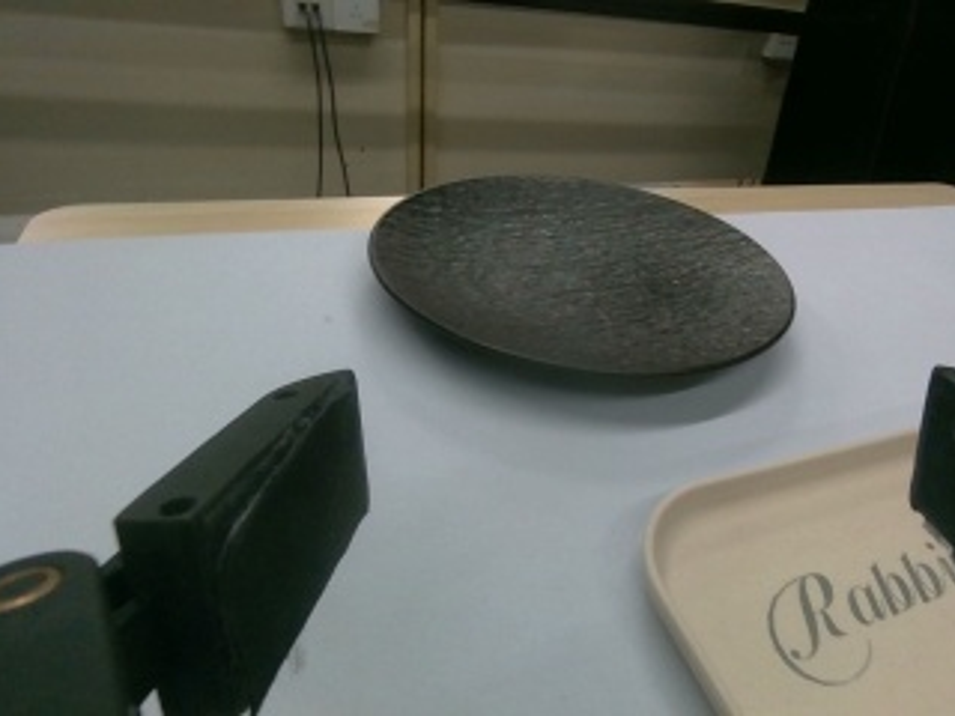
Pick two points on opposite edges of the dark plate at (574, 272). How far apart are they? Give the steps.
Actual span: about 20.0 cm
Edge pixels: (371, 239), (792, 309)
Span in the image = sqrt((792 - 371)^2 + (309 - 239)^2) = 427 px
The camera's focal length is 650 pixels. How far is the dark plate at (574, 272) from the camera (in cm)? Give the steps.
Depth = focal length * actual span / span in the image = 650 * 20.0 / 427 = 30.4 cm
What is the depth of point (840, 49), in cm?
134.1
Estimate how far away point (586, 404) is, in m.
0.264
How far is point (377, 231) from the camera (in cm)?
31.1
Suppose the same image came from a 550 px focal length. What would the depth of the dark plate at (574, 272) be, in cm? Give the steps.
Depth = focal length * actual span / span in the image = 550 * 20.0 / 427 = 25.8 cm
